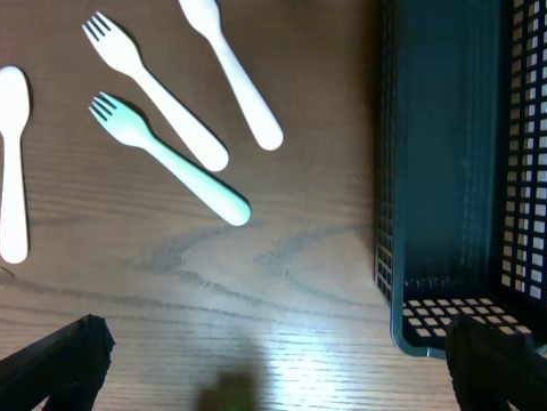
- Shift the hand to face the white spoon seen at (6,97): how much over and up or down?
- left 21.6 cm and up 2.0 cm
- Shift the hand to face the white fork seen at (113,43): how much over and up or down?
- left 12.8 cm and up 5.9 cm
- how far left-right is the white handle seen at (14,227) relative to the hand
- left 21.8 cm
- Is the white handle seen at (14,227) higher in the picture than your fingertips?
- yes
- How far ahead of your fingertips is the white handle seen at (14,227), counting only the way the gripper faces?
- 19.7 cm
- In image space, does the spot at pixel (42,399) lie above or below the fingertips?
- below
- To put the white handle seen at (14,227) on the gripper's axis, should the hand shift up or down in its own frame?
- down
